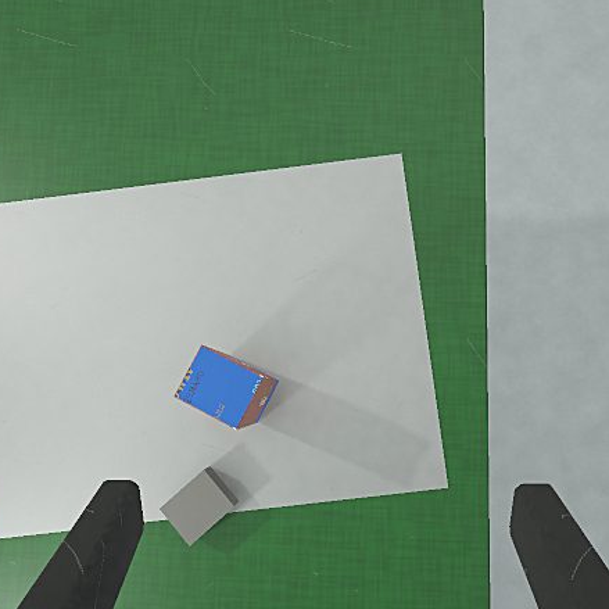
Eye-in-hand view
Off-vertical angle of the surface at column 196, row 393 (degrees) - 90 deg
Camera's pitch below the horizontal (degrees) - 81 deg
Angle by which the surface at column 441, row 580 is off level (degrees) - 0 deg
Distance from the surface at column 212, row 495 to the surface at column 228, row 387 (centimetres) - 13 cm
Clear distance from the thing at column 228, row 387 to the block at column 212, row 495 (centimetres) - 5 cm
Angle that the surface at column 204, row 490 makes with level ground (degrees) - 0 deg
